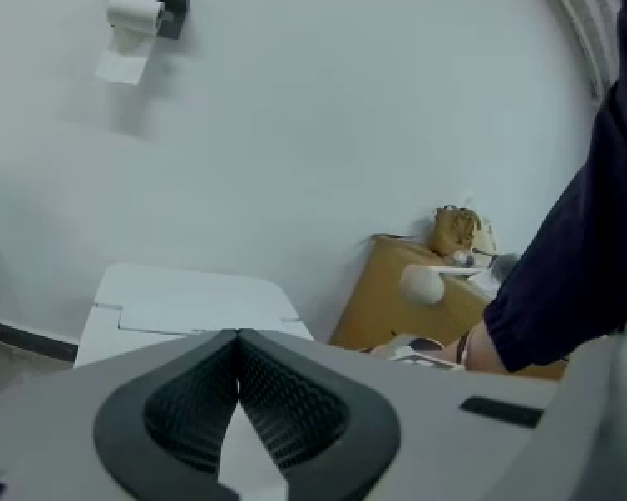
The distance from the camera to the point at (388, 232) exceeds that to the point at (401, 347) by 62.0 cm.
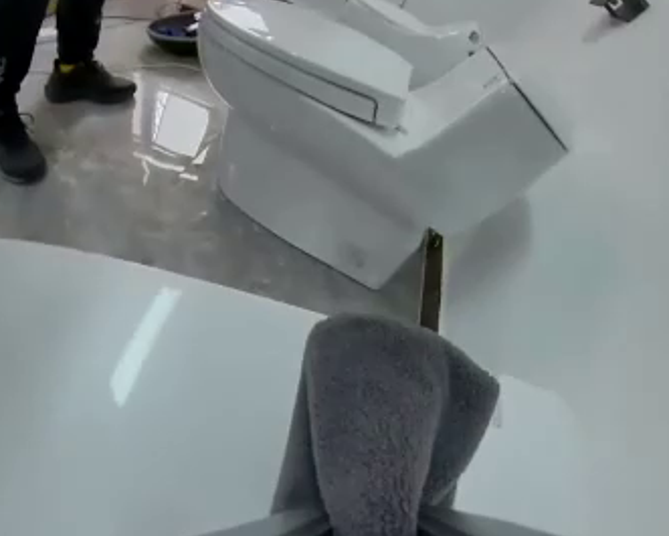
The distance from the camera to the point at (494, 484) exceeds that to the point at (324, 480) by 8.1 cm.
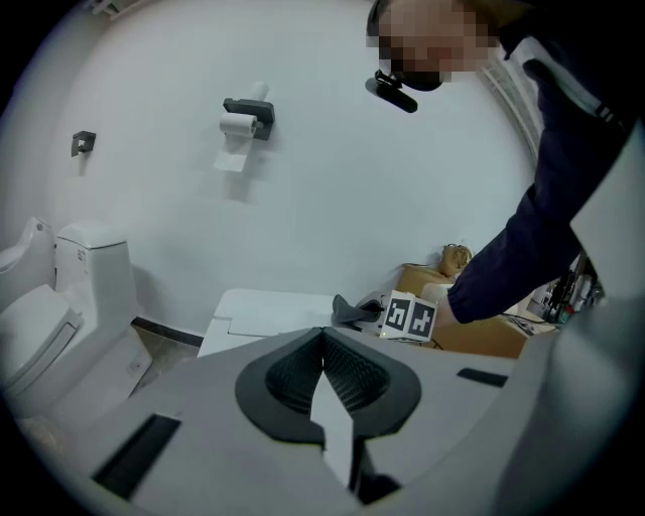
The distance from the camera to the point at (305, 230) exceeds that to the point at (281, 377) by 50.6 cm.
